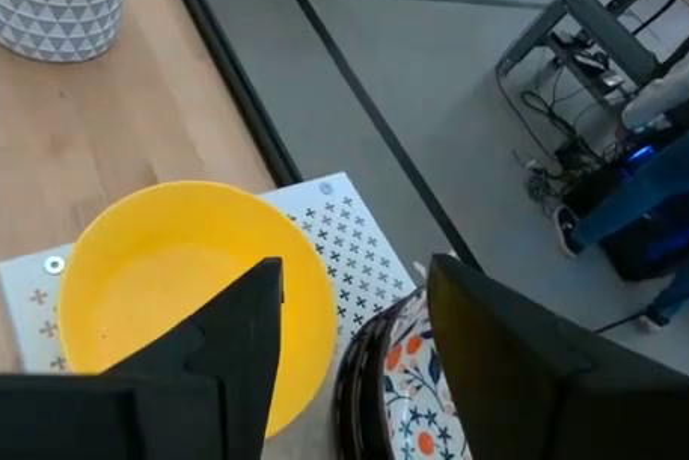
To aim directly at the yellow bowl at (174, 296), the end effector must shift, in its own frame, down.
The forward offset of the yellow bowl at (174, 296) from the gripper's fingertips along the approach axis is 11.4cm.
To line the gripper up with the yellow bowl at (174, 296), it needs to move 7.6cm left.
